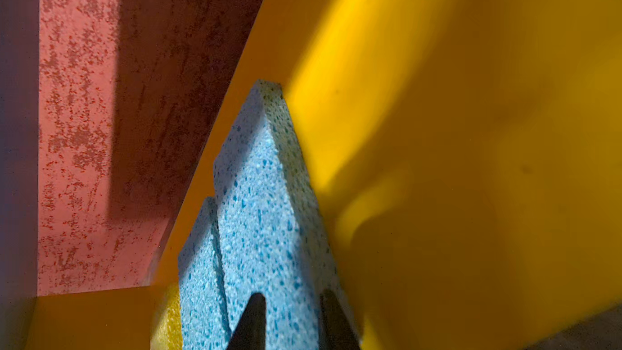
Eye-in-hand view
Operator: For the blue sponges located at (267, 209), what's the left/right correction for the gripper? No need to be exact.
Robot: left by 9 mm
Operator: Tool tip moves 70 mm along its heading. Still short of the blue sponges located at (267, 209) afterwards?
a: Yes b: No
Robot: b: No
Operator: Based on the wrist camera, what up or down move of the end effector aligns it with the blue sponges located at (267, 209)? No need to be exact.
Robot: up by 4 mm
